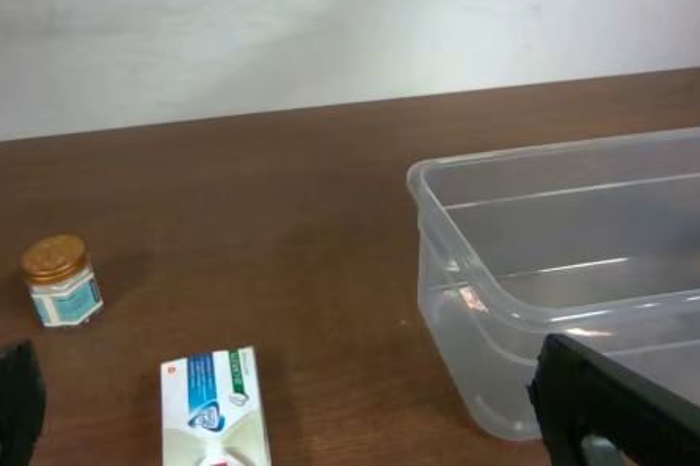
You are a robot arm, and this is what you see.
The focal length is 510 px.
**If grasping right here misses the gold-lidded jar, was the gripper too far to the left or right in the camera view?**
Right.

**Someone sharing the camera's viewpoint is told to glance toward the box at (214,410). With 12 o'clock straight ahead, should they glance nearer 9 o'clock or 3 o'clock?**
9 o'clock.

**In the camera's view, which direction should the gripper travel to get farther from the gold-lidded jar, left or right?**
Right.

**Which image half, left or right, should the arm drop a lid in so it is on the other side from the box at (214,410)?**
Right.

